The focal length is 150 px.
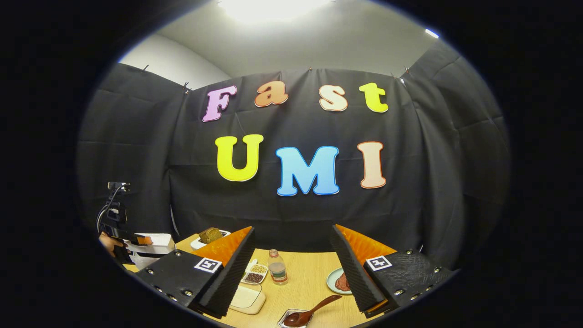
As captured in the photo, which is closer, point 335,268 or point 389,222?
point 335,268

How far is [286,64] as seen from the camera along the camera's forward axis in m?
1.815

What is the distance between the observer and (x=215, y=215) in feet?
2.636

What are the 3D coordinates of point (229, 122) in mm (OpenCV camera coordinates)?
(-417, -327, 867)

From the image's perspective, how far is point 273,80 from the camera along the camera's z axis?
2.893ft

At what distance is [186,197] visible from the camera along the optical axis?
31.60 inches

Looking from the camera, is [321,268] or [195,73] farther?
[195,73]

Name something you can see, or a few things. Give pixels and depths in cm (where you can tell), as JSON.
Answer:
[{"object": "bottle", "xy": [276, 268], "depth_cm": 36.3}, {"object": "wooden spoon", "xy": [298, 319]}, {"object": "white lidded box", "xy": [247, 298]}, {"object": "plate", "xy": [331, 282]}, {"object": "light wooden table", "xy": [305, 282]}]

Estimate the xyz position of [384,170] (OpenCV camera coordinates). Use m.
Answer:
(0.514, 0.024, 0.712)

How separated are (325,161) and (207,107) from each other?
0.933 metres

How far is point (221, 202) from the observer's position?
2.657 ft

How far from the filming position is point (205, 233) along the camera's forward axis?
47.4cm

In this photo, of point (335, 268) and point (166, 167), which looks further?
point (166, 167)

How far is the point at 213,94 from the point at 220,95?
2.72 inches

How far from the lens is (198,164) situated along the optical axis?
83.4 centimetres

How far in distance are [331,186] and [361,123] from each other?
0.461 meters

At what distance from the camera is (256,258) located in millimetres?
561

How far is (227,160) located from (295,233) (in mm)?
623
